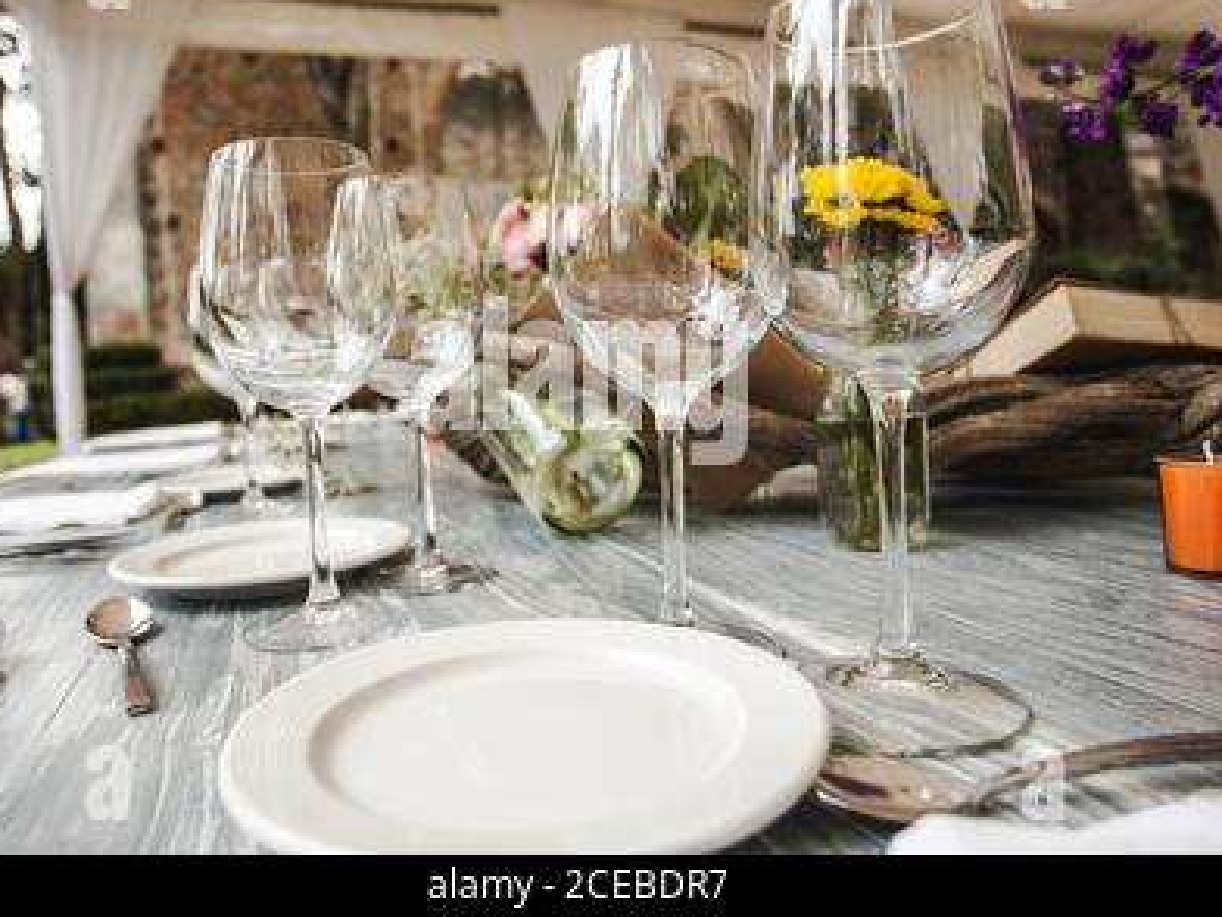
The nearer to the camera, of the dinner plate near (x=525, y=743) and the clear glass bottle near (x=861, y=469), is the dinner plate.
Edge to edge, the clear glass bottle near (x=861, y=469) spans 5.1 cm.
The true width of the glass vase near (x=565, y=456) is 6.4 cm.
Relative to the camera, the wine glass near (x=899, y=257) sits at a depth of 32.7 cm.
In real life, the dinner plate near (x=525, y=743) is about 15.2 cm long.
